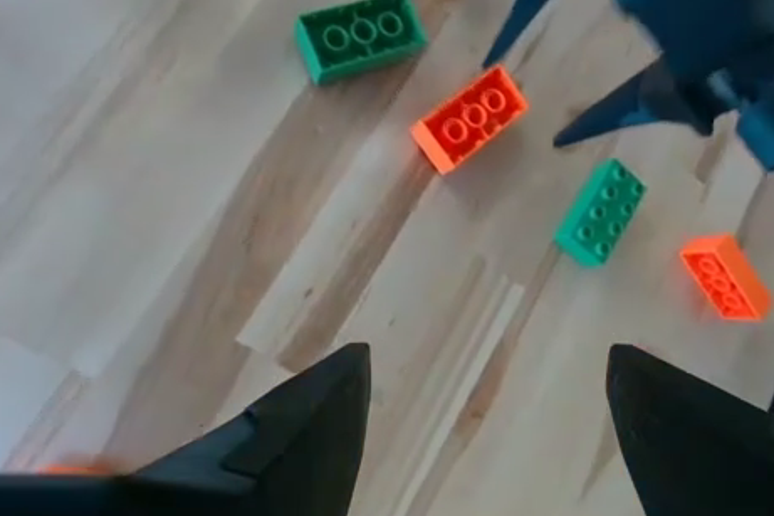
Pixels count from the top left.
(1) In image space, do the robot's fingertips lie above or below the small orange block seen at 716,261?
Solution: Below
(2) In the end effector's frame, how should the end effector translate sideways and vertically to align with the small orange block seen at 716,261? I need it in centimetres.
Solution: Right: 17.3 cm / down: 6.1 cm
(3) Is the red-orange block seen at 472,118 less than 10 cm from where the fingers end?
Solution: No
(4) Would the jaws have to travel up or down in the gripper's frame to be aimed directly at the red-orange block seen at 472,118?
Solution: Up
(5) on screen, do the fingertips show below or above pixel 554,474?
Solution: Above
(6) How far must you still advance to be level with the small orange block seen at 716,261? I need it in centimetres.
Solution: 25.8 cm
